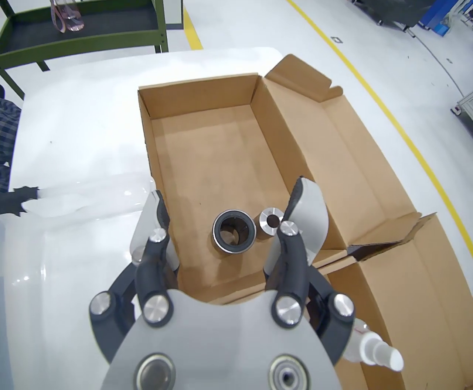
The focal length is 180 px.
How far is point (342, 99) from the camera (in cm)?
41.9
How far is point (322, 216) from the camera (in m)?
0.092
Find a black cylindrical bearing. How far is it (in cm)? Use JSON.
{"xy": [237, 225], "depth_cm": 23.7}
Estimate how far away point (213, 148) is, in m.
0.322
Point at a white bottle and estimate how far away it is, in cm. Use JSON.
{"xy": [365, 345], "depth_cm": 13.5}
